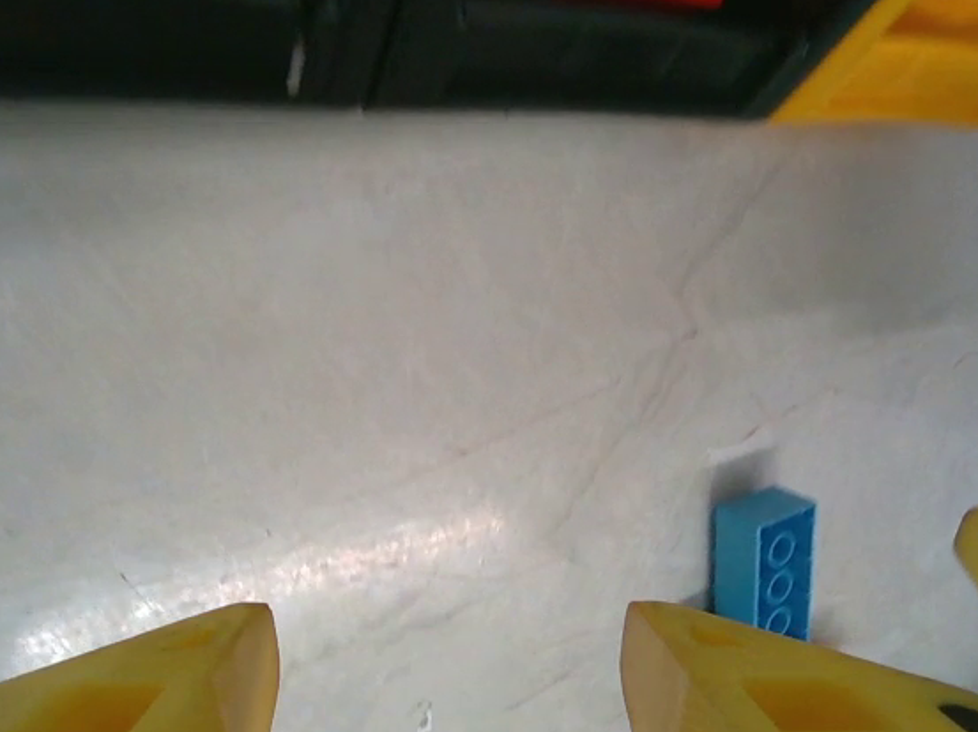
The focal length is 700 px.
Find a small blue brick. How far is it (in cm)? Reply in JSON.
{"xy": [764, 527], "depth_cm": 25.3}
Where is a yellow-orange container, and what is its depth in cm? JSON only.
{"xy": [931, 53], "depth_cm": 19.9}
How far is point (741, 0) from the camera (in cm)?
18.0
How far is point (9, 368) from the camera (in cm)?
15.3
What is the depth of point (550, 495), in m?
0.230
